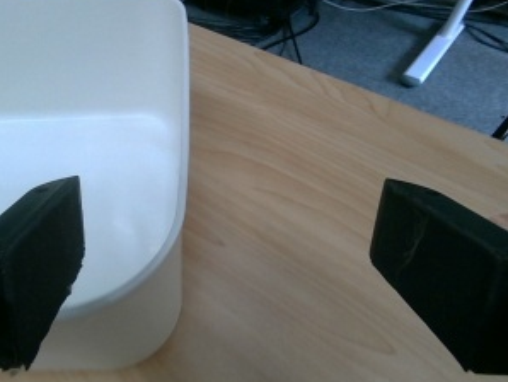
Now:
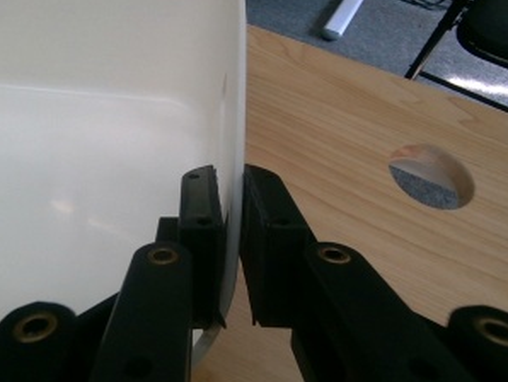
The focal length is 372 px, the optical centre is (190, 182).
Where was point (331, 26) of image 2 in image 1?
[412, 72]
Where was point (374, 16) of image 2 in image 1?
[461, 63]
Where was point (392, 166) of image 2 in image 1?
hidden
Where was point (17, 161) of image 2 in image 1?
[111, 192]
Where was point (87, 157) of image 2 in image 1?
[173, 195]
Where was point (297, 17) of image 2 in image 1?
[375, 62]
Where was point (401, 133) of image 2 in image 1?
[496, 200]
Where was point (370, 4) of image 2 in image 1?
[458, 51]
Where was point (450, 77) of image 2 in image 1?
out of view
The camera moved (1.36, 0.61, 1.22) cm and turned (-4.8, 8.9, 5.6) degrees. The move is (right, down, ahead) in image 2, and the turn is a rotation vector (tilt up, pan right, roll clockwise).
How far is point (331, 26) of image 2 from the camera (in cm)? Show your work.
Match in image 1: (412, 72)
Lens distortion: small
Corrected for the turn = (412, 72) rotated by (4.8, -8.9, -5.6) degrees = (333, 29)
Disparity in y = 29 - 26 = 3 px, too small to triangulate
Depth by eye ≈ 129.9 cm
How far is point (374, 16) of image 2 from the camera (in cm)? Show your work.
Match in image 1: (461, 63)
Lens distortion: small
Corrected for the turn = (461, 63) rotated by (4.8, -8.9, -5.6) degrees = (375, 18)
Disparity in y = 18 - 16 = 2 px, too small to triangulate
Depth by eye ≈ 140.3 cm
